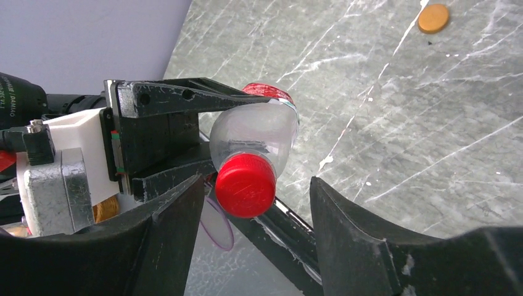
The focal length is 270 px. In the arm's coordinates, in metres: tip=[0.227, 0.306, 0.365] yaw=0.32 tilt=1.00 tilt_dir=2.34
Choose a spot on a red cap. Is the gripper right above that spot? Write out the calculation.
Red cap: pixel (245, 185)
Going straight down, the gripper lands at: (384, 156)
Gap right in the picture ≈ 0.004 m
Gap up in the picture ≈ 0.000 m
Picture right, in the arm's axes = (cos(yaw), sin(yaw)) = (cos(0.32), sin(0.32)) = (0.949, 0.315)
Picture up, in the arm's axes = (-sin(yaw), cos(yaw)) = (-0.315, 0.949)
Move = gap right · picture right + gap up · picture up = 0.004 · (0.949, 0.315) + 0.000 · (-0.315, 0.949) = (0.004, 0.001) m
New position = tip + move = (0.227, 0.306) + (0.004, 0.001) = (0.231, 0.307) m
Length of the move = √(0.004² + 0.001²) = 0.004 m
Lined up (within 0.02 m)? 0.004 < 0.02, so yes
